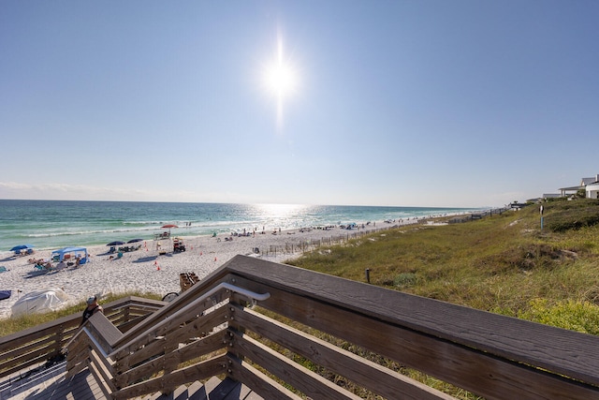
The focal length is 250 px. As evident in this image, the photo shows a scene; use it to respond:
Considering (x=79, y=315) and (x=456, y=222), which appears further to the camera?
(x=456, y=222)

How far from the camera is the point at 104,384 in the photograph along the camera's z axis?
3.46 meters

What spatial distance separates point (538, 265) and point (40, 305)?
18.7m

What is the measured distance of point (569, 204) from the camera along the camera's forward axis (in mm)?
17938

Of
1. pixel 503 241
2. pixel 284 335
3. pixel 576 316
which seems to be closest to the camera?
pixel 284 335

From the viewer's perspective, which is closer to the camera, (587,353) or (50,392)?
(587,353)

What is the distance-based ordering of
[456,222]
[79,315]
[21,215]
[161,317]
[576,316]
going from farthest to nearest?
[21,215], [456,222], [79,315], [576,316], [161,317]

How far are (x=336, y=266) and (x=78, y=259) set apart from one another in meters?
23.4

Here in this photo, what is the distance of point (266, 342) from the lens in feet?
18.0

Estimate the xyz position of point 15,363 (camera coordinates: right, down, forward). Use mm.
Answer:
(-5461, 3149, 4723)

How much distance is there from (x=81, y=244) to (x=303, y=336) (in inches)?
1670

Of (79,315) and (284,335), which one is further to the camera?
(79,315)

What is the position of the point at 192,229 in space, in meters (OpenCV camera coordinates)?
(-22.37, 6.06, 51.28)

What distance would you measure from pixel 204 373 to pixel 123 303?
16.8 ft

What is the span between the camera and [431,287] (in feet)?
23.3

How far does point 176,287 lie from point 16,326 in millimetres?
6935

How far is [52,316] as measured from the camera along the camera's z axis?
9406 mm

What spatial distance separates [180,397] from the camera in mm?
2473

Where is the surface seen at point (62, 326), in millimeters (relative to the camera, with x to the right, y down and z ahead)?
(-4969, 2646, 5145)

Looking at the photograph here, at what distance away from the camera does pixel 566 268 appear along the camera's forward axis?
20.5 ft

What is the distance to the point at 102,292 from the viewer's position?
14.0 metres

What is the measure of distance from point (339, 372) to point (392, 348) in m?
0.41

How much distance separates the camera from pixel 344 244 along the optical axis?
2430 cm
